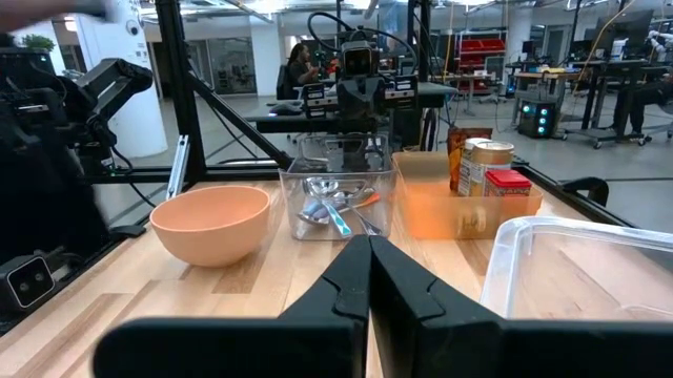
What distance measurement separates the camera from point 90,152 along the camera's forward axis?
0.766m

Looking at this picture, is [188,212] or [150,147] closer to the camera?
[188,212]

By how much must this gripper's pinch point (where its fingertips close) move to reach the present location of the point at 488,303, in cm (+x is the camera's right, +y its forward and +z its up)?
(5.3, 3.3, -2.9)

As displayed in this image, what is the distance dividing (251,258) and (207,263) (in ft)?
0.214

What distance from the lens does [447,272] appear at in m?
0.415

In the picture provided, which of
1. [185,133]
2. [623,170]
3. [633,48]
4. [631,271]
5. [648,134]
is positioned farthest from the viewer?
[648,134]

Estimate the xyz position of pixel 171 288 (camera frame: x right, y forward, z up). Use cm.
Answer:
(-19.7, 40.2, -11.5)

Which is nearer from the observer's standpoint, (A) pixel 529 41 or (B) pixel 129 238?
(B) pixel 129 238

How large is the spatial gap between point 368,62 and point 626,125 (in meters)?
5.127

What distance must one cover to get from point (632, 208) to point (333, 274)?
333.8 centimetres

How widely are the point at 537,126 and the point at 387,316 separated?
4987 mm

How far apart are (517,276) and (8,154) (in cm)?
74.3

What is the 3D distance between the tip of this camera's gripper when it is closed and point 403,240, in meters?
0.393

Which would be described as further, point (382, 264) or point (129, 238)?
point (129, 238)

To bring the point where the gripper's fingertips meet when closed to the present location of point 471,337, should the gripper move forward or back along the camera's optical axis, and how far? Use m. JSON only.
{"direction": "back", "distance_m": 0.068}

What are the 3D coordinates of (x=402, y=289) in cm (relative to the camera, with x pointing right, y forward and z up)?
(1.3, 7.0, -2.0)

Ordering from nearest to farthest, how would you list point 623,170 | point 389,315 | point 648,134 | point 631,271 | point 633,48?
point 389,315
point 631,271
point 623,170
point 633,48
point 648,134

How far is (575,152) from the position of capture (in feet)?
12.573

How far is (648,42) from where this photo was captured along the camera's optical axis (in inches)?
150.13

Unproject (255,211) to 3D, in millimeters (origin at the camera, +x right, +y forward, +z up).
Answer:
(-120, 492, -30)

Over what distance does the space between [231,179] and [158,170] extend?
20.0cm

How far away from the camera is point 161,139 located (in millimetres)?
3939

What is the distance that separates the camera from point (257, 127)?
1.265 meters

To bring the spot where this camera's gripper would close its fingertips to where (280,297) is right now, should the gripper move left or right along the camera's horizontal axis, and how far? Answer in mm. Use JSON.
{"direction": "left", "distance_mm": 75}

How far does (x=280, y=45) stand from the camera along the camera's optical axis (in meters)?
4.307

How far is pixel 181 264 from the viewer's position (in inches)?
17.72

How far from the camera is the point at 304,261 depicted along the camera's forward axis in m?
0.447
